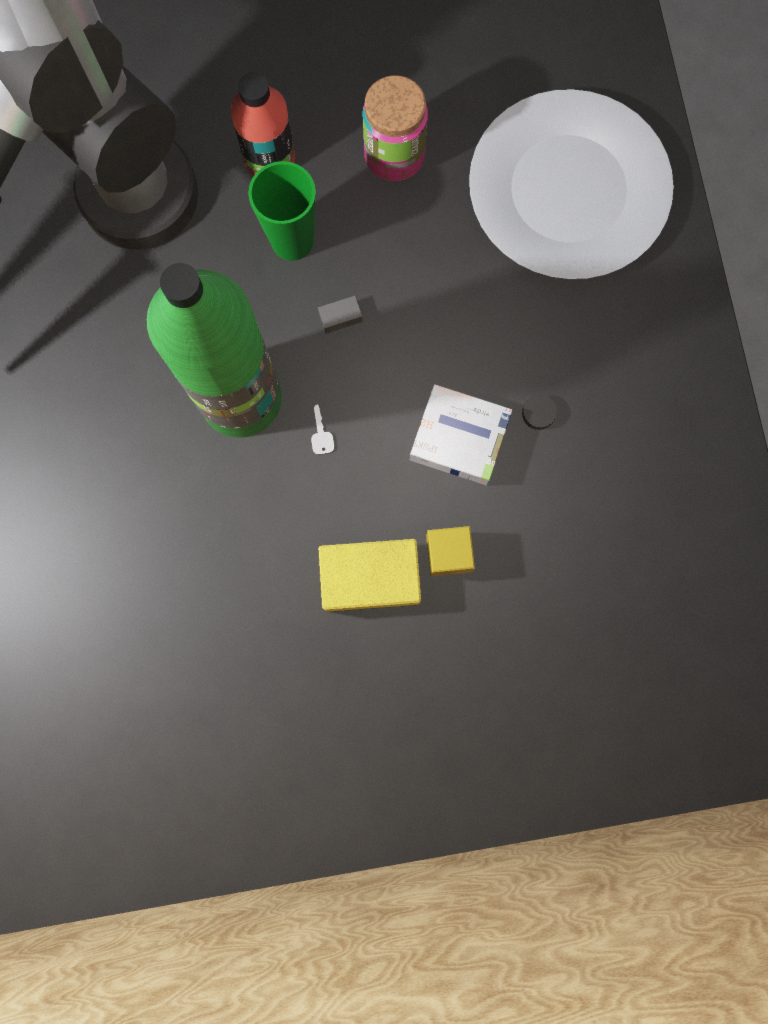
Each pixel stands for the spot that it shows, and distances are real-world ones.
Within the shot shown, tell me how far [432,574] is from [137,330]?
1.362ft

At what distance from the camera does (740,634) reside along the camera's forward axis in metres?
1.00

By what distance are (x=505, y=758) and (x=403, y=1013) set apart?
0.46 m

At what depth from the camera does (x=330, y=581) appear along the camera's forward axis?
97.1cm

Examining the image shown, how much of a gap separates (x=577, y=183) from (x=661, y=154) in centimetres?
9.6

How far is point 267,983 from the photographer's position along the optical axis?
0.64m

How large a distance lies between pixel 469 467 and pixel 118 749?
1.496 feet

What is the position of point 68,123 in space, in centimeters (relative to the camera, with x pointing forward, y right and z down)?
(84.3, -27.3, -33.6)

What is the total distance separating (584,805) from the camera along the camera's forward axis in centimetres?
97.3

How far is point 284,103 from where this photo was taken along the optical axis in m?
1.00

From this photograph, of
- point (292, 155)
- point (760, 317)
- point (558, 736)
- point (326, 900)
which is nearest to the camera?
point (326, 900)

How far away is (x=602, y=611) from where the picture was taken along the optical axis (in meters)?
1.00

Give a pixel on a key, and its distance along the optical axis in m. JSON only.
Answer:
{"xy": [321, 436], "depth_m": 1.033}

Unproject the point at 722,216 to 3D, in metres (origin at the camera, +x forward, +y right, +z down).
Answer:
(2.018, 0.700, -0.611)

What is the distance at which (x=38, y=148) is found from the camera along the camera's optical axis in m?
1.09

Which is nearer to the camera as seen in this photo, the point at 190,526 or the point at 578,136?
the point at 190,526

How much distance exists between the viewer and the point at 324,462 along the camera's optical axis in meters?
1.03

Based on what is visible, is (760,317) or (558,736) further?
(760,317)
